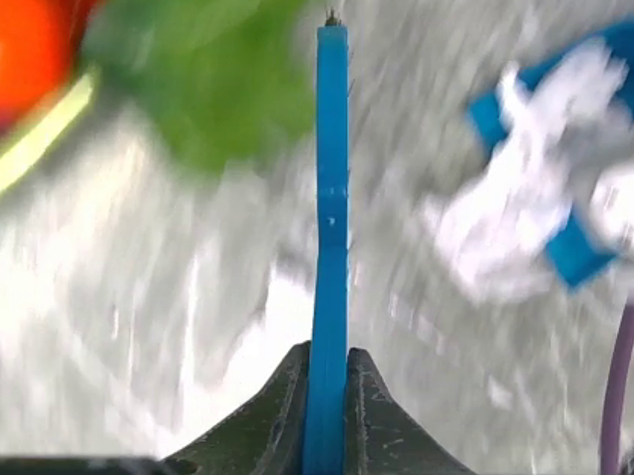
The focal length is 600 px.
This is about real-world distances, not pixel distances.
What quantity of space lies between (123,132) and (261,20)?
11.0 cm

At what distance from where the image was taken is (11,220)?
0.30 m

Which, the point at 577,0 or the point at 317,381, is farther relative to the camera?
the point at 577,0

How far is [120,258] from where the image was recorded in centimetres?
30.7

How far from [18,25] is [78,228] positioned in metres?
0.13

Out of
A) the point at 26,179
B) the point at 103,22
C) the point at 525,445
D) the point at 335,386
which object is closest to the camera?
the point at 335,386

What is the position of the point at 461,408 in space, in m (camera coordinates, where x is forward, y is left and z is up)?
(0.355, -0.090, -0.106)

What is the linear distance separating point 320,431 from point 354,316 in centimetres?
24.5

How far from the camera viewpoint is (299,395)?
0.10m

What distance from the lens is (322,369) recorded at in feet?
0.38

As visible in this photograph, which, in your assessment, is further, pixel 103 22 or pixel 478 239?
pixel 478 239

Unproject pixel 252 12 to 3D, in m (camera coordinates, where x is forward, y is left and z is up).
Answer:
(0.214, 0.022, 0.077)

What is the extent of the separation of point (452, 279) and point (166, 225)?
160 millimetres

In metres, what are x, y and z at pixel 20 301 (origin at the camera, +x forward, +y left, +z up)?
(0.303, 0.147, -0.032)

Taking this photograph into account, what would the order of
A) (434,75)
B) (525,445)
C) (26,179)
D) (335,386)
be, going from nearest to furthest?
(335,386) < (26,179) < (434,75) < (525,445)

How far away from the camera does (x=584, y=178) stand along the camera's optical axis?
0.26 metres

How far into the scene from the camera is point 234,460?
0.07 meters

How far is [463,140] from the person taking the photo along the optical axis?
323 mm

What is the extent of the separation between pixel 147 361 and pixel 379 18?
0.702 feet

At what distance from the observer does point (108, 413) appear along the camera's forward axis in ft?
1.05

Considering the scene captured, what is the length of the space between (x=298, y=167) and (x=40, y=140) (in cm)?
13.0

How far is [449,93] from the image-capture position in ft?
1.04

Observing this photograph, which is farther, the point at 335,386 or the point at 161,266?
the point at 161,266
